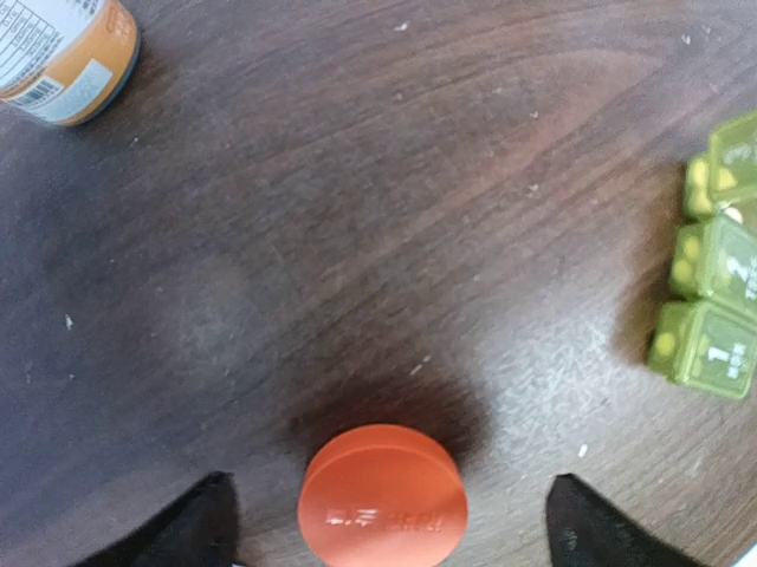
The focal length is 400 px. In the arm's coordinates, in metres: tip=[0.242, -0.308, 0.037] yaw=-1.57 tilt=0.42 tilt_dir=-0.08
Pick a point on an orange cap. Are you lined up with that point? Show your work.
Orange cap: at (382, 501)
Going straight down, the gripper lands at: (392, 486)
Error right in the image ≈ -0.002 m
Error up in the image ≈ -0.005 m
Image right, in the arm's axes = (cos(yaw), sin(yaw)) = (cos(-1.57), sin(-1.57)) = (0.001, -1.000)
Image up, in the arm's axes = (-sin(yaw), cos(yaw)) = (1.000, 0.001)
Move = error right · image right + error up · image up = -0.002 · (0.001, -1.000) + (-0.005) · (1.000, 0.001) = (-0.005, 0.002) m
New position = tip + move = (0.242, -0.308) + (-0.005, 0.002) = (0.237, -0.306) m
Length of the move = √((-0.005)² + 0.002²) = 0.005 m
Lined up (within 0.02 m)? 0.005 < 0.02, so yes
